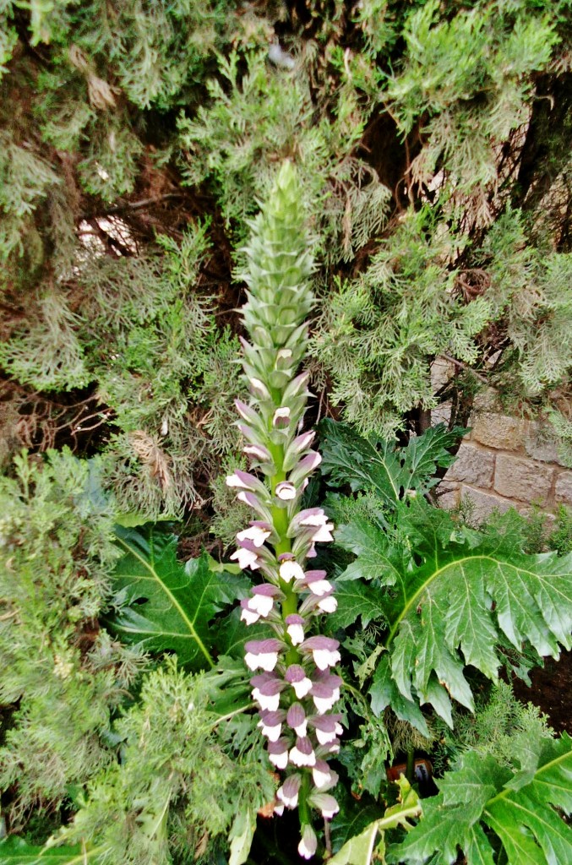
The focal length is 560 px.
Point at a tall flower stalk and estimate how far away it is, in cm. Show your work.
Position in the image: (284, 519)
Opposite edges: (279, 172), (310, 857)
Apparent size = √((310 - 279)² + (857 - 172)²) = 686 px
Actual size ≈ 79.1 cm
Depth = focal length × actual size / apparent size = 560 × 79.1 / 686 = 64.6 cm
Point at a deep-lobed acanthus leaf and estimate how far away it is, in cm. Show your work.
Position in the image: (170, 598)
Opposite edges: (117, 527), (223, 650)
Apparent size = √((223 - 117)² + (650 - 527)²) = 162 px
Actual size ≈ 23.5 cm
Depth = focal length × actual size / apparent size = 560 × 23.5 / 162 = 81.2 cm
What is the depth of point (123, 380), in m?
0.751
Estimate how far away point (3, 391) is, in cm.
75.4
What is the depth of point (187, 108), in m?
0.697
